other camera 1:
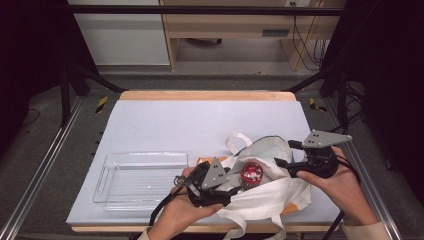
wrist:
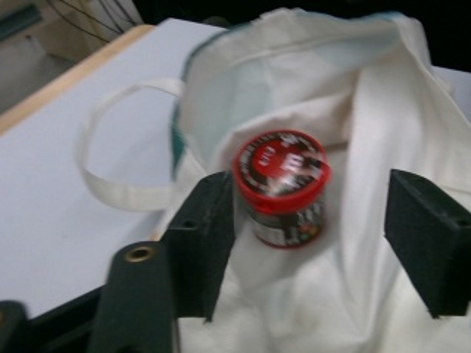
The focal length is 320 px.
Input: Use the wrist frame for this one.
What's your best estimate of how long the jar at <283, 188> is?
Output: 0.091 m
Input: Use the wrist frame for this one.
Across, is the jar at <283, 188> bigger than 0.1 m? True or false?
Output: false
